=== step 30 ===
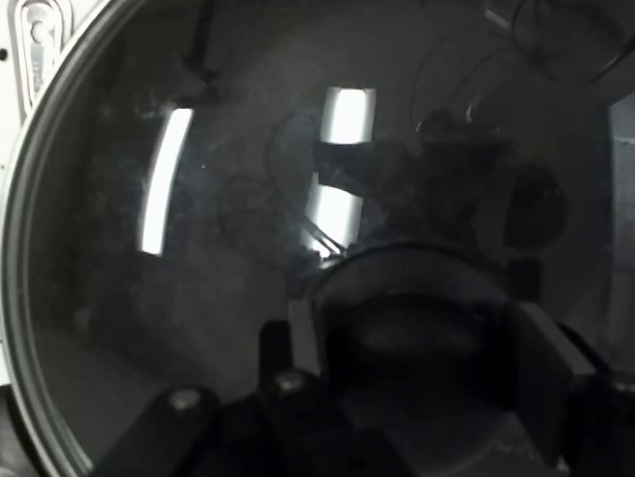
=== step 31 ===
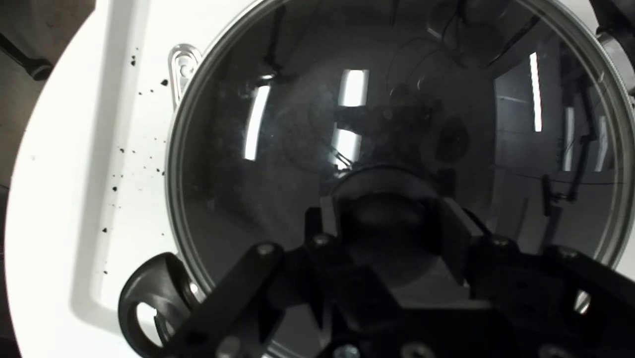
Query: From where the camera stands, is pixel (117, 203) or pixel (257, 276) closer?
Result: pixel (257, 276)
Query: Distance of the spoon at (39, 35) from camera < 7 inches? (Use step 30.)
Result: no
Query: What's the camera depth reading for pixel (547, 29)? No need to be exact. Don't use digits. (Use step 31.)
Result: eight inches
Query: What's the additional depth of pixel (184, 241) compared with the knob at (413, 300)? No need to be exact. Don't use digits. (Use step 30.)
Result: two inches
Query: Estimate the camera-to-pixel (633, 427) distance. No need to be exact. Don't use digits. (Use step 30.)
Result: four inches
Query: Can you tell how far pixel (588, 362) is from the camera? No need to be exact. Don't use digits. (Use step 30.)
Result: five inches
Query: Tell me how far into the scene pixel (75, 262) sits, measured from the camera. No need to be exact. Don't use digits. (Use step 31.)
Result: fifteen inches
